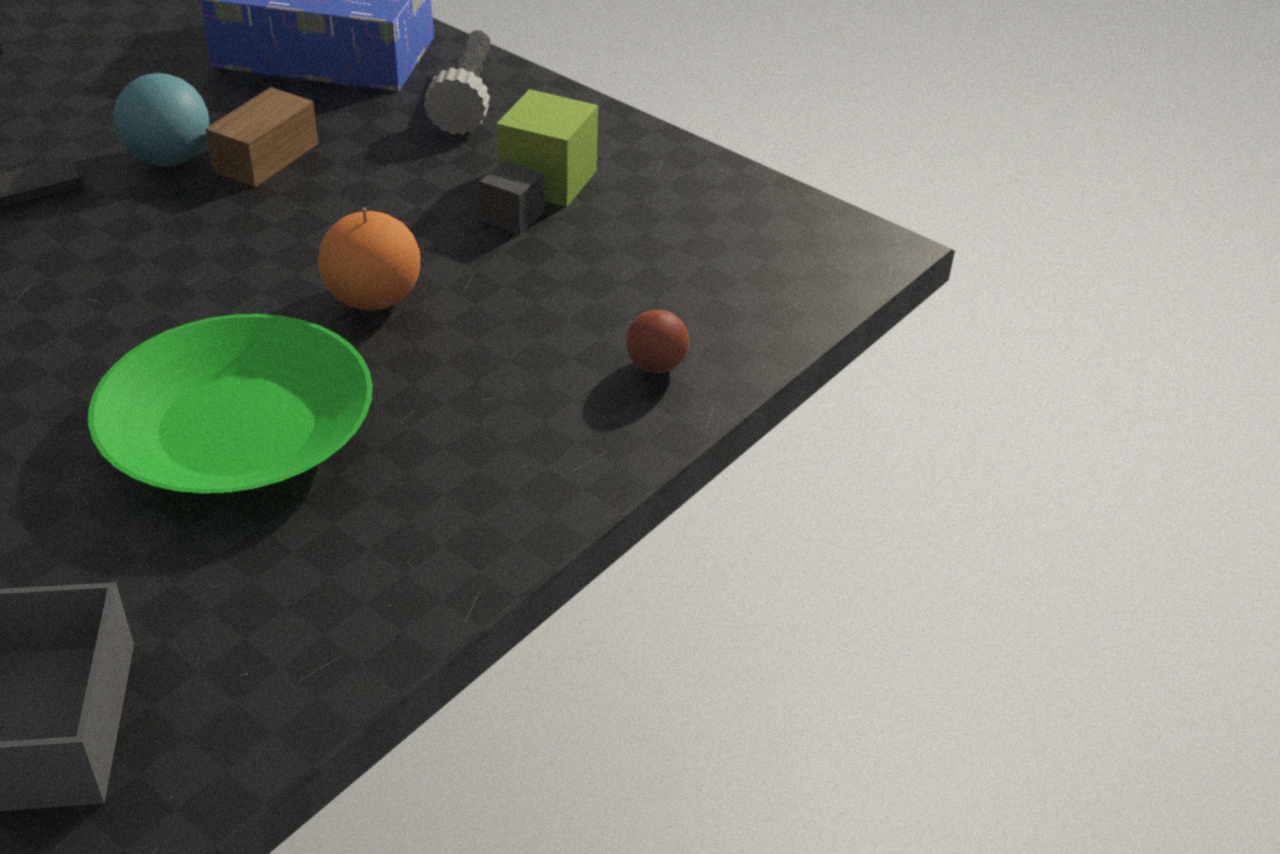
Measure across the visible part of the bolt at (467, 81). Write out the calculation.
Actual size ≈ 3.8 cm
Edge pixels: (439, 73), (486, 88)
Size in pixels = √((486 - 439)² + (88 - 73)²) = 49 px
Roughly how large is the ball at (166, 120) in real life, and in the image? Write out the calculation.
Actual size ≈ 6.5 cm
Edge pixels: (114, 120), (208, 120)
Size in pixels = 208 - 114 = 94 px
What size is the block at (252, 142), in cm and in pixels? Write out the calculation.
Actual size ≈ 8.7 cm
Edge pixels: (212, 168), (312, 105)
Size in pixels = √((312 - 212)² + (168 - 105)²) = 118 px
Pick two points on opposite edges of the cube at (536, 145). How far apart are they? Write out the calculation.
Actual size ≈ 7.9 cm
Edge pixels: (497, 136), (596, 159)
Size in pixels = √((596 - 497)² + (159 - 136)²) = 102 px
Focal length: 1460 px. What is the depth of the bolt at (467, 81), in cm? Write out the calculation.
Depth = focal length · actual size / size in pixels = 1460 · 3.8 / 49 = 113.2 cm
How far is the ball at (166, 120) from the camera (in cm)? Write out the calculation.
Depth = focal length · actual size / size in pixels = 1460 · 6.5 / 94 = 101.0 cm
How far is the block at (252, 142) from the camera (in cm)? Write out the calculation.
Depth = focal length · actual size / size in pixels = 1460 · 8.7 / 118 = 107.6 cm
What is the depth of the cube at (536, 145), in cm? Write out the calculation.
Depth = focal length · actual size / size in pixels = 1460 · 7.9 / 102 = 113.1 cm
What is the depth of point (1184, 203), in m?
2.489
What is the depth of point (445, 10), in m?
2.932
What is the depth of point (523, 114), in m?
1.055
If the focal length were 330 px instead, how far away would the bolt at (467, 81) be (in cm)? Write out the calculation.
Depth = focal length · actual size / size in pixels = 330 · 3.8 / 49 = 25.6 cm
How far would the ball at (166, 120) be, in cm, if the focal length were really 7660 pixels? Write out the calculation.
Depth = focal length · actual size / size in pixels = 7660 · 6.5 / 94 = 529.7 cm
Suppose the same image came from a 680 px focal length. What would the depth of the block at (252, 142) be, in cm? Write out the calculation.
Depth = focal length · actual size / size in pixels = 680 · 8.7 / 118 = 50.1 cm
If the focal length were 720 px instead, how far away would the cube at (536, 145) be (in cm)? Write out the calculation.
Depth = focal length · actual size / size in pixels = 720 · 7.9 / 102 = 55.8 cm
